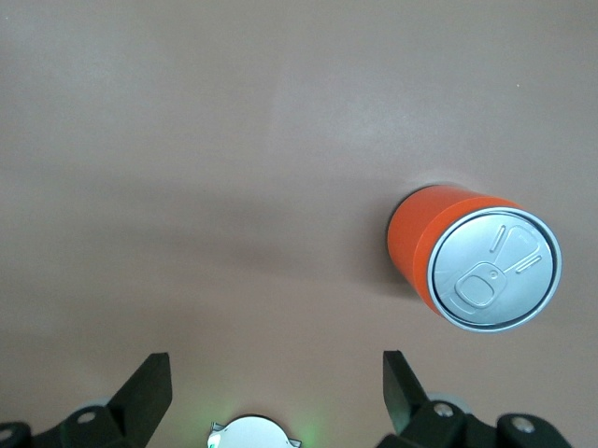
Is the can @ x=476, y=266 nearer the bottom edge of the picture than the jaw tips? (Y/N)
N.

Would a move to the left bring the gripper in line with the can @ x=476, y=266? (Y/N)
N

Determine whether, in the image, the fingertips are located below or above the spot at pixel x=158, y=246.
Below.

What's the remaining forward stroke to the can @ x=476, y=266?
About 284 millimetres.

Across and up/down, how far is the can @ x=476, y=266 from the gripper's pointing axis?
Right 234 millimetres, down 25 millimetres.

